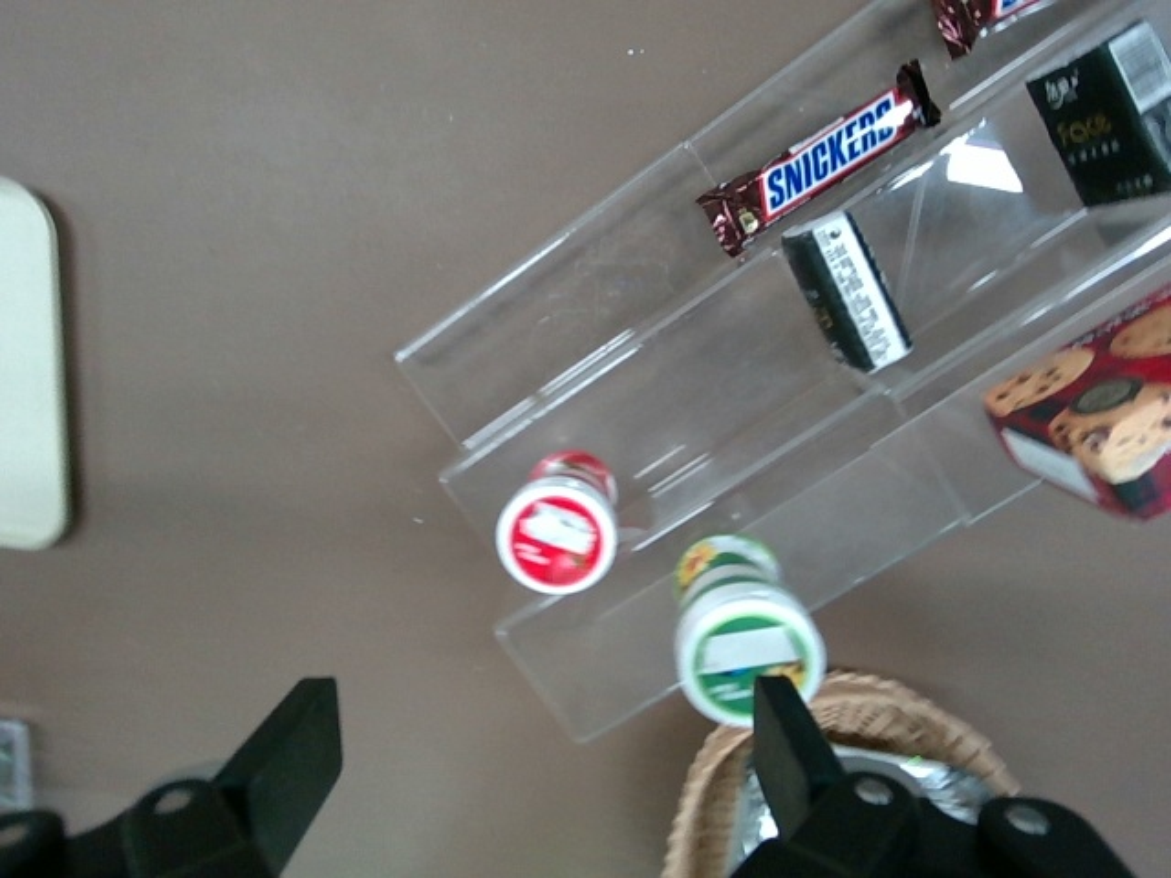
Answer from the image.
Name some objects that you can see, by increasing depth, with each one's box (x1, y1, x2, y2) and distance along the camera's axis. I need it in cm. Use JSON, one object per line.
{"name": "red cookie box", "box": [984, 285, 1171, 518], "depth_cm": 25.7}
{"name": "white bottle green lid", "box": [675, 536, 827, 726], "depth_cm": 27.0}
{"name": "small black box", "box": [1028, 22, 1171, 207], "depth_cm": 31.4}
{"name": "small black box", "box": [781, 212, 911, 373], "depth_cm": 32.7}
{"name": "brown candy bar", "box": [697, 60, 940, 256], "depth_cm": 42.1}
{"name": "clear acrylic tiered shelf", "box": [399, 0, 1171, 741], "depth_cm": 47.4}
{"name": "wicker basket", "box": [662, 671, 1019, 878], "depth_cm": 49.1}
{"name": "white plastic tray", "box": [0, 177, 70, 549], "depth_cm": 52.1}

